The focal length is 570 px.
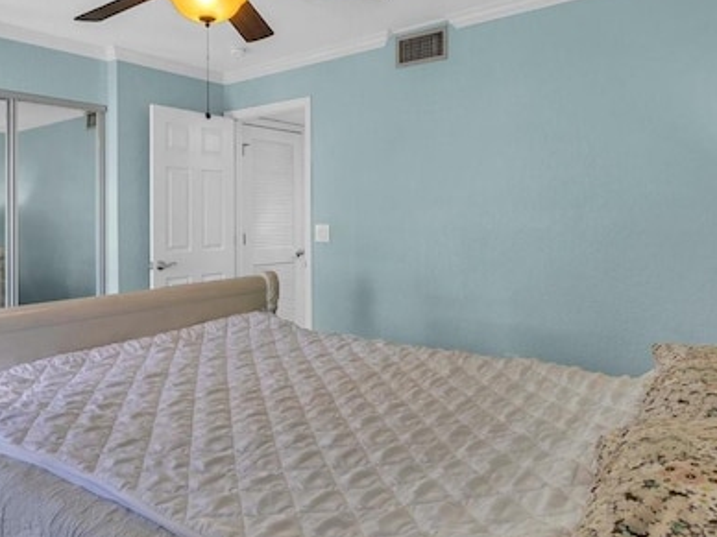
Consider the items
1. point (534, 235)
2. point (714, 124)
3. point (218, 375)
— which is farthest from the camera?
point (534, 235)

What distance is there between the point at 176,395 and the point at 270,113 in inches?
117

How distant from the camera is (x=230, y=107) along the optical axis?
14.6 ft

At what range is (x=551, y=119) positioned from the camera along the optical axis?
122 inches

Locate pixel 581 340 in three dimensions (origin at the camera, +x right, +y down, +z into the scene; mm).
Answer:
(1112, 354, 3097)

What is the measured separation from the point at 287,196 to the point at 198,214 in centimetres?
108

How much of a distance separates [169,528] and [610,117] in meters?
2.75

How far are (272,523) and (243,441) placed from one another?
0.39m

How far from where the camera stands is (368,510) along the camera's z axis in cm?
113

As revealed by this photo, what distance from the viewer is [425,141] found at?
3504 mm

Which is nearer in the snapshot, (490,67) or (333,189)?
(490,67)

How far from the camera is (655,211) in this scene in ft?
9.37

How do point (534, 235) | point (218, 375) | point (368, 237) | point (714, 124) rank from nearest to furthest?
point (218, 375), point (714, 124), point (534, 235), point (368, 237)

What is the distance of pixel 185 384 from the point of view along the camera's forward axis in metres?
1.83

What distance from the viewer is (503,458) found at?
139 cm

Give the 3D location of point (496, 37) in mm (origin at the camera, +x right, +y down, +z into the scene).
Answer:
(761, -1304, 3210)

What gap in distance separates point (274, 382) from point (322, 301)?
2.13 m

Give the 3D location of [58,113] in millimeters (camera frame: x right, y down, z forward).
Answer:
(-2000, -1030, 3498)

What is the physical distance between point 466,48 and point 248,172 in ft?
6.71

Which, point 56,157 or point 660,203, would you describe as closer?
point 660,203

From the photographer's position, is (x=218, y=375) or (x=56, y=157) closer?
(x=218, y=375)

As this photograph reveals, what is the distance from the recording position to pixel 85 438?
1352 mm

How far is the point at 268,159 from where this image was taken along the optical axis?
481 centimetres
